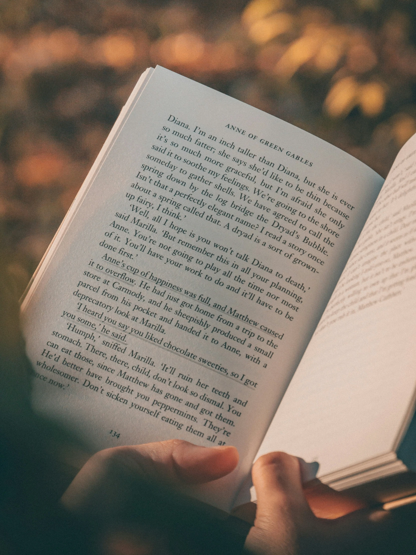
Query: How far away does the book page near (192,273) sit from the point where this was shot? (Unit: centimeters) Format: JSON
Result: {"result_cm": 27.5}
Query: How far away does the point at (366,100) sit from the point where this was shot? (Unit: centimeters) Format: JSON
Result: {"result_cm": 39.3}
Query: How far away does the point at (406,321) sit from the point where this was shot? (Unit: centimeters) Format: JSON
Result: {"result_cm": 23.3}
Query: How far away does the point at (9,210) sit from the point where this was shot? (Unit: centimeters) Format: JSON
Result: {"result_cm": 38.7}
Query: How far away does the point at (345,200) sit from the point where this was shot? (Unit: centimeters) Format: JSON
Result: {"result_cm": 29.5}
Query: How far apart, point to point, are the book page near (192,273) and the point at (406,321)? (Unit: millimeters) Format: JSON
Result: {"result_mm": 93}
